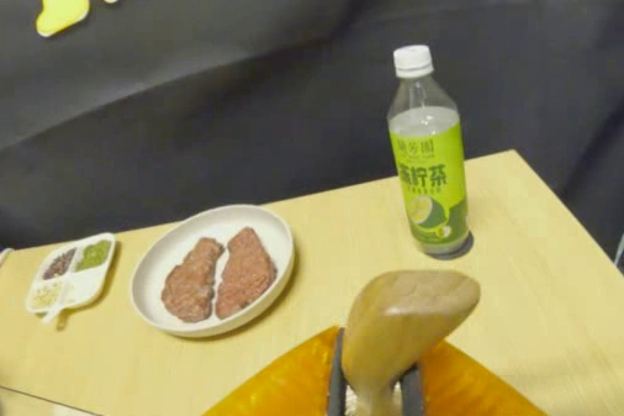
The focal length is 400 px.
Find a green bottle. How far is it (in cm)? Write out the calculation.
Pixel: (422, 116)
Edges: (395, 155), (461, 145)
Apparent size = √((461 − 395)² + (155 − 145)²) = 67 px
Real size ≈ 5.8 cm
Distance from the camera = focal length × real size / apparent size = 400 × 5.8 / 67 = 34.6 cm
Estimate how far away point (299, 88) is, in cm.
61.5
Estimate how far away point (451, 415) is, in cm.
8.3
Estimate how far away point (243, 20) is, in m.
0.549
